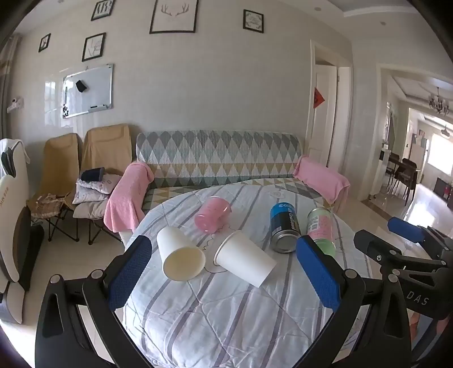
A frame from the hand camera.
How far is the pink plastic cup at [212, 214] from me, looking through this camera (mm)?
362 millimeters
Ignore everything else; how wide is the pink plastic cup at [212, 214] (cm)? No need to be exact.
7 centimeters
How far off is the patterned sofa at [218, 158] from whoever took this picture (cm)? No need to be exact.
146 centimeters
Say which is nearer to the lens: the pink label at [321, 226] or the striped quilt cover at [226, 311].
the striped quilt cover
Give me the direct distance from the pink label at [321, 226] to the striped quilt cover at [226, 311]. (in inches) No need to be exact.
9 inches
